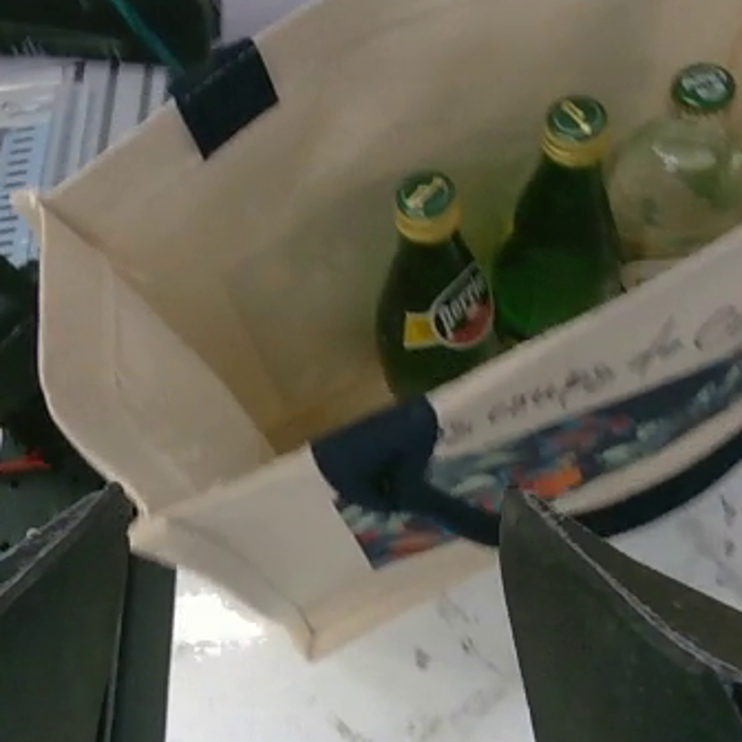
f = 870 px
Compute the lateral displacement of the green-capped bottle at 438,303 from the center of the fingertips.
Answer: Right: 56 millimeters
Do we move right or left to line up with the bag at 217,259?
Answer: Left
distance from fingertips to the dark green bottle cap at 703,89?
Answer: 324 millimeters
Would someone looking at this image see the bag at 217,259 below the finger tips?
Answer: No
